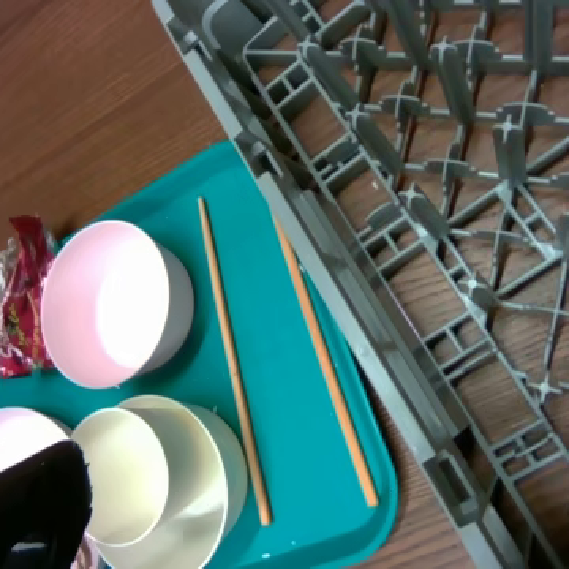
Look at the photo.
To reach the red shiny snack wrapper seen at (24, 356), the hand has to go left.
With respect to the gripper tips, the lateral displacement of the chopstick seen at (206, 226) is 97 mm to the left.
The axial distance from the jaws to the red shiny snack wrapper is 276 mm.
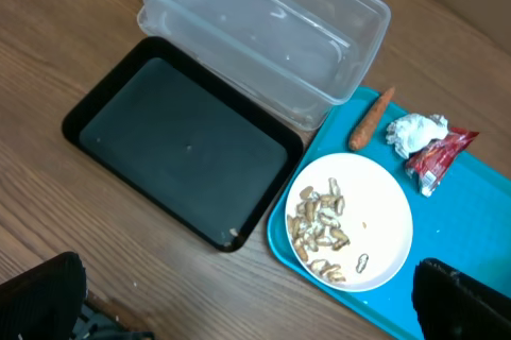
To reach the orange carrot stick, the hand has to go right.
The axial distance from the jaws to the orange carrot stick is 392 mm.
